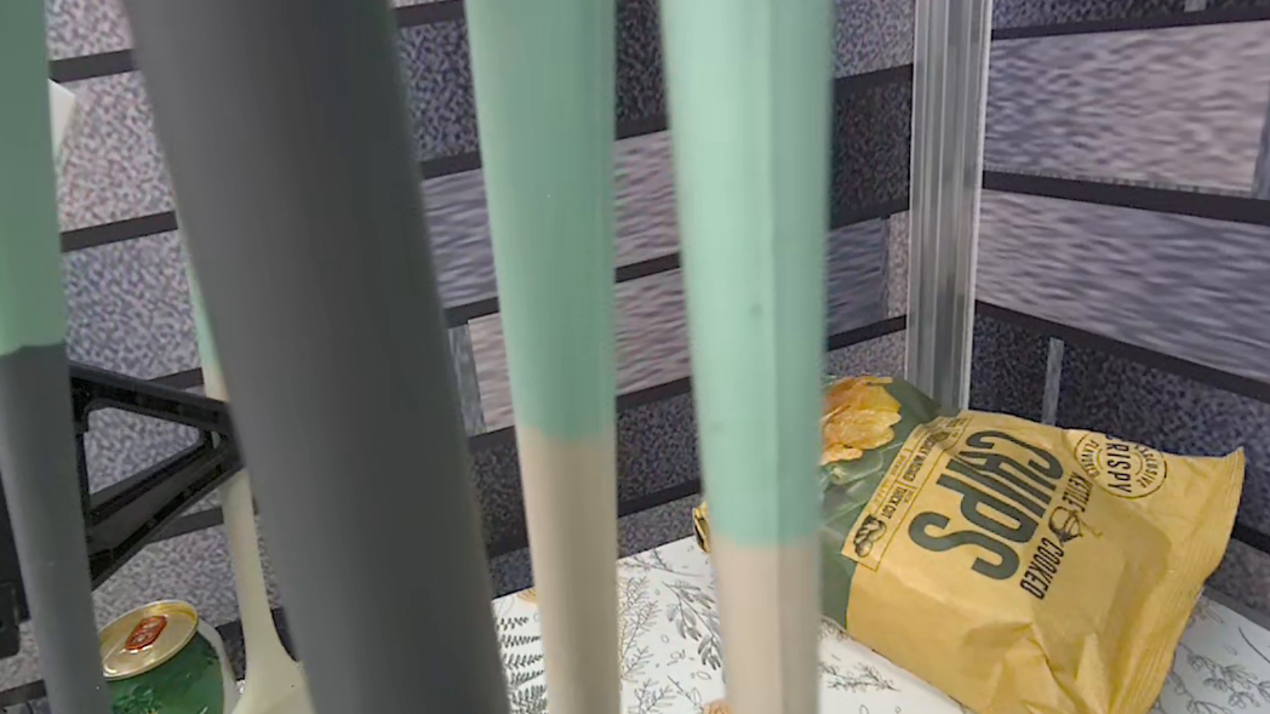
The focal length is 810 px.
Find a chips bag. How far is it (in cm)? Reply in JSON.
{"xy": [1019, 547], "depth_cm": 42.6}
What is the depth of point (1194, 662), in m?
0.430
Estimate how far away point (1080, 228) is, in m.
0.542
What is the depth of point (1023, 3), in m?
0.543
